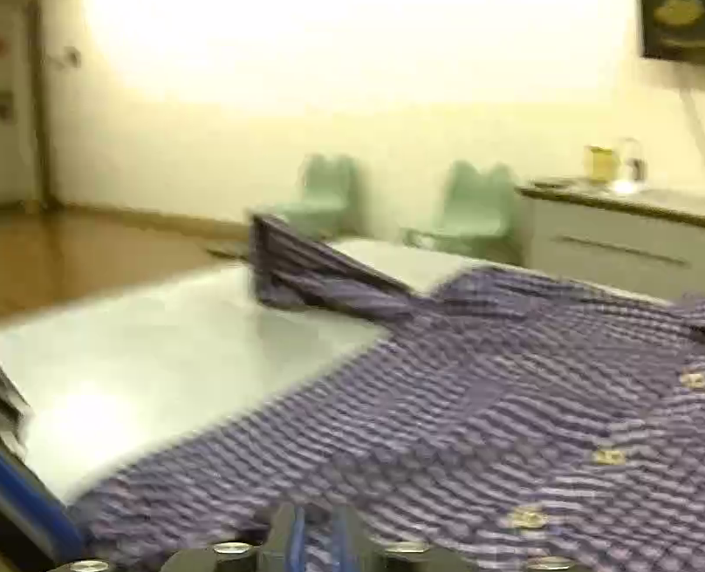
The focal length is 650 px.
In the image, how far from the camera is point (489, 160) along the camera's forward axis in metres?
2.22

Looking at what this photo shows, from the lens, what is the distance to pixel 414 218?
8.322 ft

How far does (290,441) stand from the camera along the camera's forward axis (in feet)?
1.24

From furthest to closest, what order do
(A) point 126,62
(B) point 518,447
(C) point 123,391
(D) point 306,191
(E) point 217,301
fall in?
(A) point 126,62 → (D) point 306,191 → (E) point 217,301 → (C) point 123,391 → (B) point 518,447

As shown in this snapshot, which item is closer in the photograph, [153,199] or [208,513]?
[208,513]

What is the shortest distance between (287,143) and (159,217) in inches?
54.18

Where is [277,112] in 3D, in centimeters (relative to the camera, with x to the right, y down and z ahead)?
(-33.9, -81.8, 297.7)

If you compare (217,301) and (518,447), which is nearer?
(518,447)

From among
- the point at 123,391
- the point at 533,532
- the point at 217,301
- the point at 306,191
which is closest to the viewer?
the point at 533,532

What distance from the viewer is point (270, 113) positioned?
9.897 feet

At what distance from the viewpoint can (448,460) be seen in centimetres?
34.4

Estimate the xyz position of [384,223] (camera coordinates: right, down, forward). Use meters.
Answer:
(0.130, -0.256, 2.656)

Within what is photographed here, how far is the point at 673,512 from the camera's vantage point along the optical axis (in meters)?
0.28

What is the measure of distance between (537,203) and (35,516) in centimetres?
174.5

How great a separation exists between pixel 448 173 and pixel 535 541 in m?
2.18

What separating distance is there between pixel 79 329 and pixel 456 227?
1.66m

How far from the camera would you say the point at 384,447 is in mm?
365

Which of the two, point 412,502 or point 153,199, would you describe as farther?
point 153,199

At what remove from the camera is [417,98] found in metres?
2.40

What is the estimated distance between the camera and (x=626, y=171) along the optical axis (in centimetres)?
180.7

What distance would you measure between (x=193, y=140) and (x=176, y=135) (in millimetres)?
192

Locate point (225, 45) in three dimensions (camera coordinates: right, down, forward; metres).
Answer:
(-0.632, -1.256, 3.170)

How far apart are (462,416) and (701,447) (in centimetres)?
15.1
